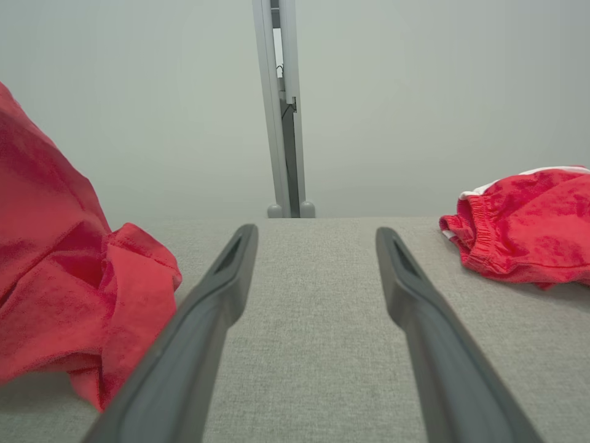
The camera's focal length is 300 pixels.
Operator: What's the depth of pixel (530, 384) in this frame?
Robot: 19cm.
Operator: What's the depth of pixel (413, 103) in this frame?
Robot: 65cm.
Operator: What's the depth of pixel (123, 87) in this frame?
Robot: 69cm.
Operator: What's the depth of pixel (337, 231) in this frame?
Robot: 41cm.
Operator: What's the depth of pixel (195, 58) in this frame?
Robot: 65cm.
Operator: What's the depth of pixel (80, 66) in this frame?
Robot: 68cm.
